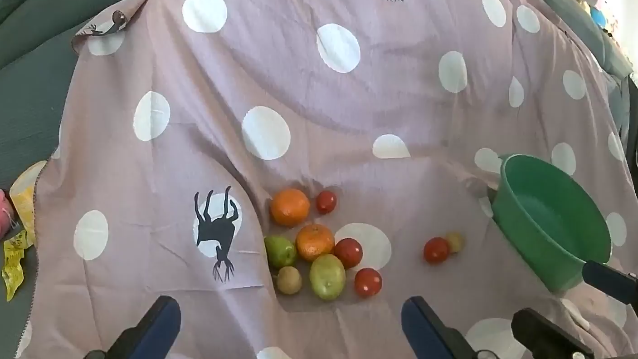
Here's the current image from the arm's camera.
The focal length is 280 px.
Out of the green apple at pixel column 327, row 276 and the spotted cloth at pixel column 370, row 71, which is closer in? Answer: Going with the green apple.
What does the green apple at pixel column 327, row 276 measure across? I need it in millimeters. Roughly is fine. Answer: roughly 34 millimeters
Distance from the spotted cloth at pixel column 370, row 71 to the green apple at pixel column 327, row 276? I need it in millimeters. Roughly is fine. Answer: They're about 286 millimeters apart.
